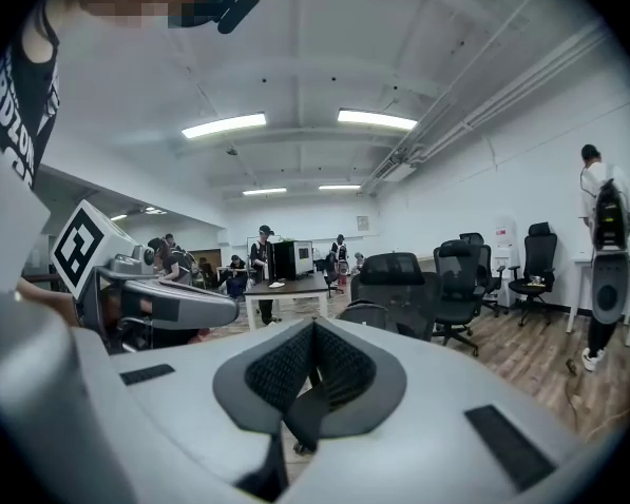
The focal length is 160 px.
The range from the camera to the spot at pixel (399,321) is 0.74 m.
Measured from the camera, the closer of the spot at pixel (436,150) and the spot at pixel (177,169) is the spot at pixel (436,150).
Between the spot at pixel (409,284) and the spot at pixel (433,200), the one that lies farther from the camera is the spot at pixel (433,200).
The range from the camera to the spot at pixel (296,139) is 2.83 m.
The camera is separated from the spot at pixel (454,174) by 2.30 m.
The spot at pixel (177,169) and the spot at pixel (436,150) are 5.55 m apart.
